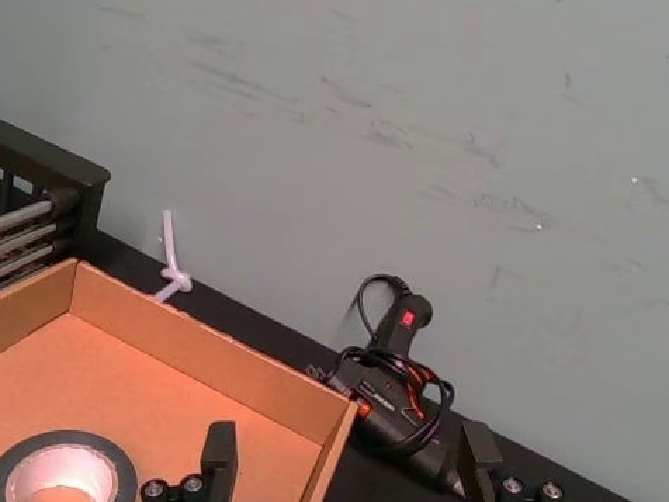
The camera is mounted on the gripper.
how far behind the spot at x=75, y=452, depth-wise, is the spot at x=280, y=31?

My estimate is 0.137m.

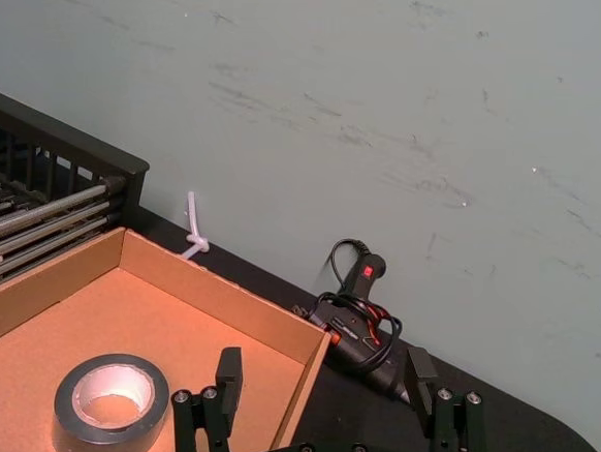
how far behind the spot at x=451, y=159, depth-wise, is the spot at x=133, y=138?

My estimate is 0.097m.

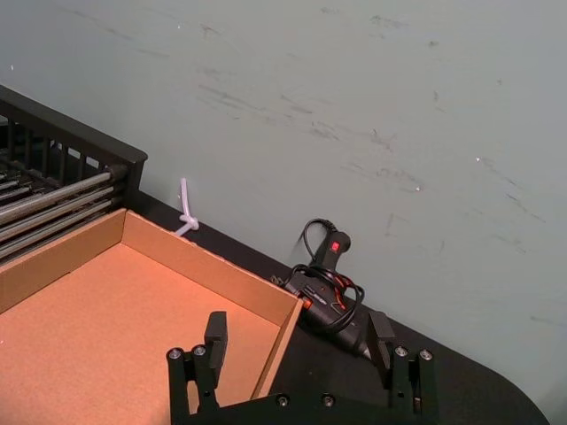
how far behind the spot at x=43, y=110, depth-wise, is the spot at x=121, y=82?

My estimate is 0.068m.

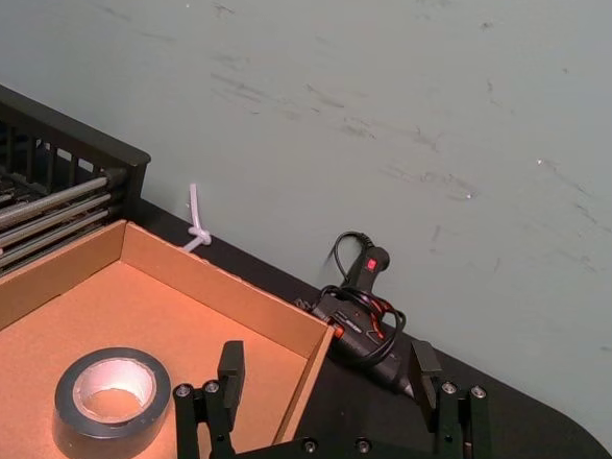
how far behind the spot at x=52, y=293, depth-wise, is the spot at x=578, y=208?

My estimate is 0.046m.

